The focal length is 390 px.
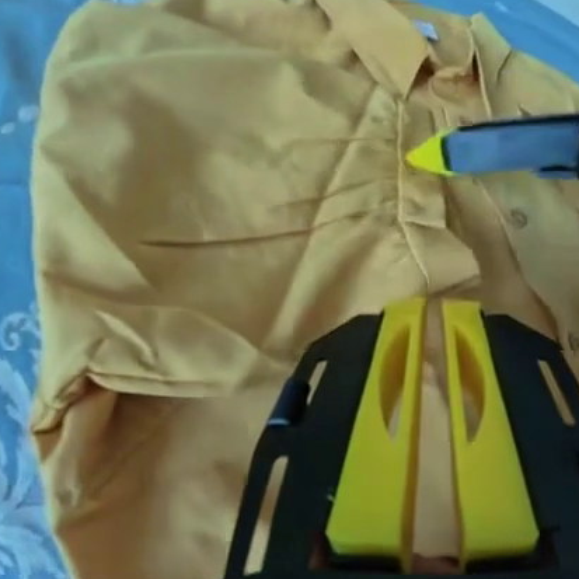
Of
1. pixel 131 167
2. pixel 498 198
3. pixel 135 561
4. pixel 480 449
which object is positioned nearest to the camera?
pixel 480 449

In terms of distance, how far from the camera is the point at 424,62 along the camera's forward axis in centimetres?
31.6

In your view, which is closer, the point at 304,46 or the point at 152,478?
the point at 152,478

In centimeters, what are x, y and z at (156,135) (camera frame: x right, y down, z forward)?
(-8.5, -9.1, 23.3)

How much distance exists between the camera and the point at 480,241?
260 mm

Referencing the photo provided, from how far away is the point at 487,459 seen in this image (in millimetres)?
65

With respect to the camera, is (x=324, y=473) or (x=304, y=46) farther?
(x=304, y=46)

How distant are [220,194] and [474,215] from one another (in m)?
0.18

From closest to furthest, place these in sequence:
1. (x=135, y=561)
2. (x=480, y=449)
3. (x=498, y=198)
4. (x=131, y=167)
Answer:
(x=480, y=449) → (x=135, y=561) → (x=131, y=167) → (x=498, y=198)

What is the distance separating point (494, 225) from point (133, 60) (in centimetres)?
28.9

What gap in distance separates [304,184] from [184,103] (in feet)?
0.33

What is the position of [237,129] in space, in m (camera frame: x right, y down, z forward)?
(-0.039, -0.104, 0.256)

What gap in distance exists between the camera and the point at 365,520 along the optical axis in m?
0.06

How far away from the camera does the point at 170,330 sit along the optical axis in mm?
181

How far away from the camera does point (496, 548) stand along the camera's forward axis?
50mm

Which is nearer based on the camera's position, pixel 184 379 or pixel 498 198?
pixel 184 379

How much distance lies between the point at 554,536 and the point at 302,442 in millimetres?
53

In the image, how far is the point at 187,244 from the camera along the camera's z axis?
216 millimetres

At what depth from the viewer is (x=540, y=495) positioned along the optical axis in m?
0.05

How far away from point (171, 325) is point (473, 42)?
388mm

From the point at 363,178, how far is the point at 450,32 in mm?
254

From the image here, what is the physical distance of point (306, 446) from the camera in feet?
0.26

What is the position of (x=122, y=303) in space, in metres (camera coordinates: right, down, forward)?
(-0.078, 0.005, 0.182)
